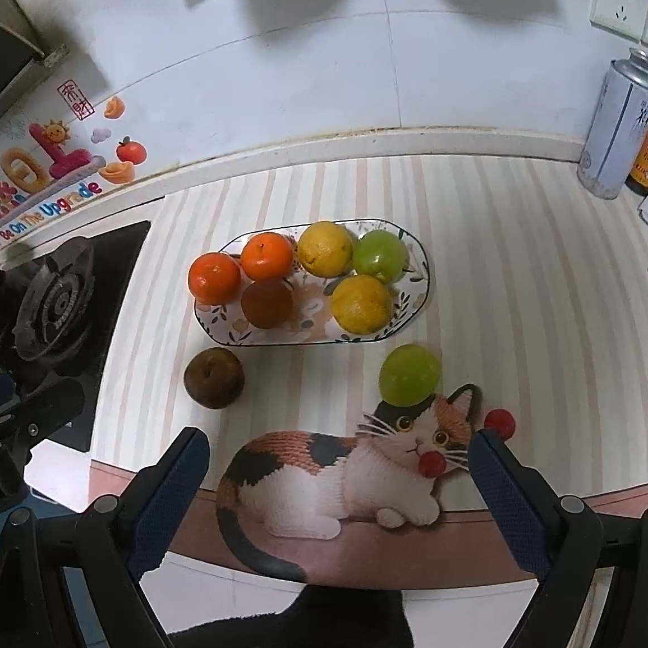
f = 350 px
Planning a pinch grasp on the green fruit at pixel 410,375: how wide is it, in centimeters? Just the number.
5.7
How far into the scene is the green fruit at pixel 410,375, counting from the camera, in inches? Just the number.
11.9
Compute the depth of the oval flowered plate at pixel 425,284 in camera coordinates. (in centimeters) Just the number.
35.0
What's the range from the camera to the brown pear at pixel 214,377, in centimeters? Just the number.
32.8
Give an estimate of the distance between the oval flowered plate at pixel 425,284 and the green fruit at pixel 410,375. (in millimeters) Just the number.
104
